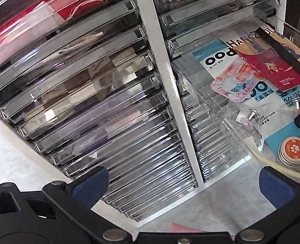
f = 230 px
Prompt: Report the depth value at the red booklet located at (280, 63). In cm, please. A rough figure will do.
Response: 33 centimeters.

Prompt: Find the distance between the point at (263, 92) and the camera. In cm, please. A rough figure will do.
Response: 32 centimeters.

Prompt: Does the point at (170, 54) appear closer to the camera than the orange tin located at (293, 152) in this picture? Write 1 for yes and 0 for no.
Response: 0

